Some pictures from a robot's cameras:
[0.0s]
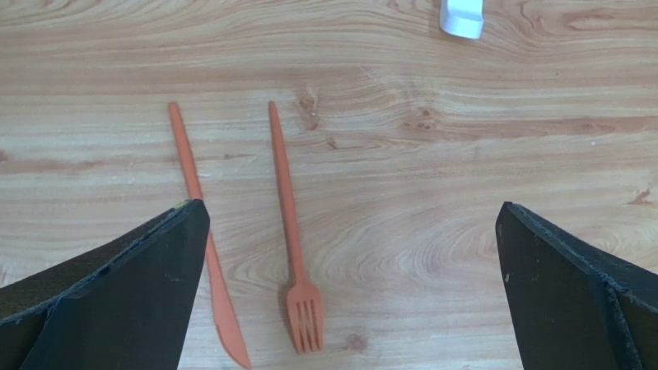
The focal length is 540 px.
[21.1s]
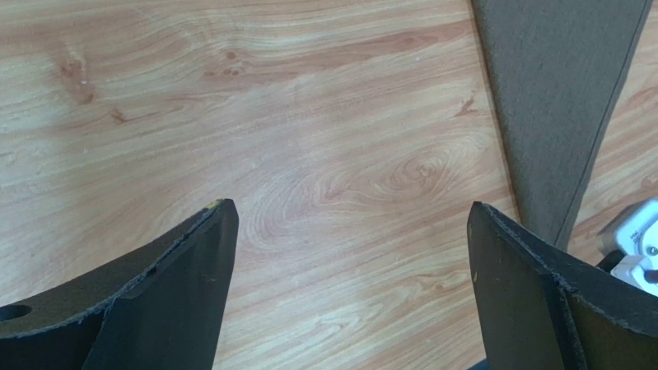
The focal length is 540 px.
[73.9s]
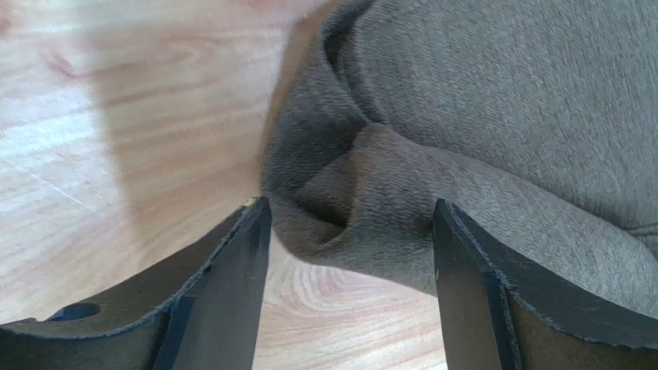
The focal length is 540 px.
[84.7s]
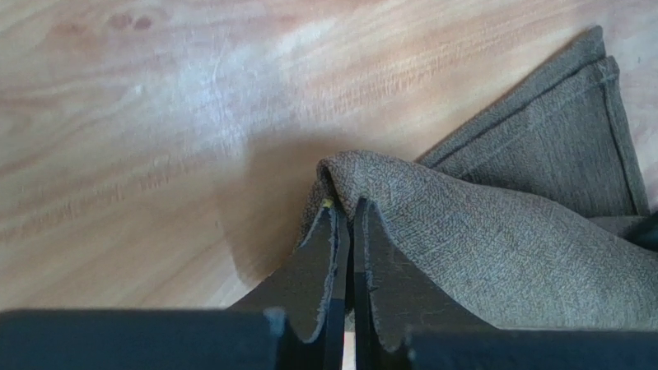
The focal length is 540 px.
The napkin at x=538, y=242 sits 17.6 centimetres from the camera.
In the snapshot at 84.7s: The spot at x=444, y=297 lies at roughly 8.4 centimetres from the camera.
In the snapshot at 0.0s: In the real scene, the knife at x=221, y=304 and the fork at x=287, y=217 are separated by 7.2 centimetres, point to point.
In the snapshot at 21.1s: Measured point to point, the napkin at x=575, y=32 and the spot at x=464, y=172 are 18.6 centimetres apart.
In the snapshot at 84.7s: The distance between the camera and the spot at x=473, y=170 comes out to 19.9 centimetres.
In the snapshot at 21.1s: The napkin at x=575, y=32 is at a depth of 47.9 centimetres.
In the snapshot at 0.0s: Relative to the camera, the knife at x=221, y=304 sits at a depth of 36.7 centimetres.
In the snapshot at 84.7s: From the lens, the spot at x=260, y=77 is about 15.1 centimetres away.
